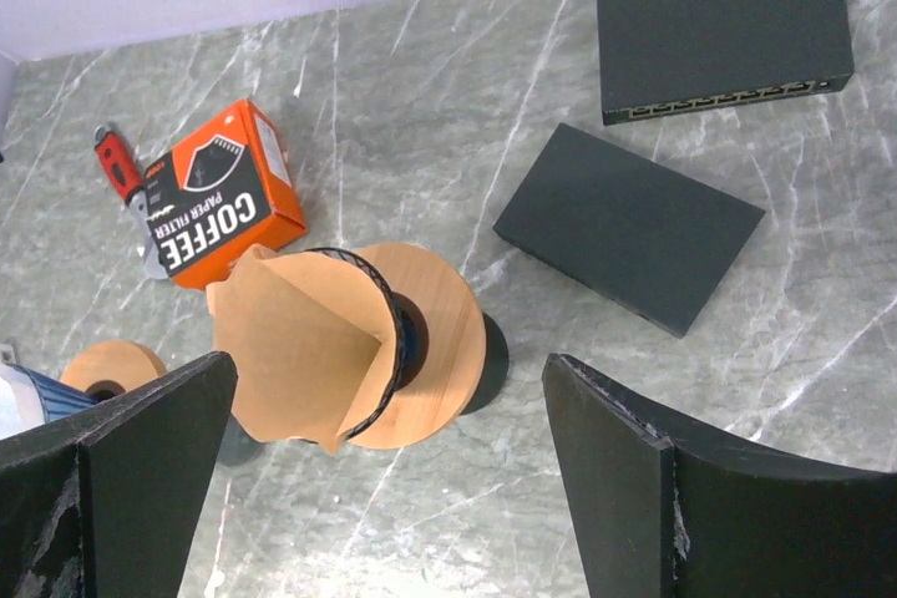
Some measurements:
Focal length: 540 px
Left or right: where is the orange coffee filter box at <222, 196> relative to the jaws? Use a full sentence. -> To bring the tool in line with the orange coffee filter box at <222, 196>, nudge it left.
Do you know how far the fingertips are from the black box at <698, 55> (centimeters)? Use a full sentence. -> The distance separating the black box at <698, 55> from the fingertips is 37.9 cm.
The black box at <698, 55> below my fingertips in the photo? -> No.
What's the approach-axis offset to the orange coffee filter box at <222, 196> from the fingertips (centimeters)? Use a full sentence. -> Only counting the approach direction, the orange coffee filter box at <222, 196> is forward of the fingertip plane by 31.4 cm.
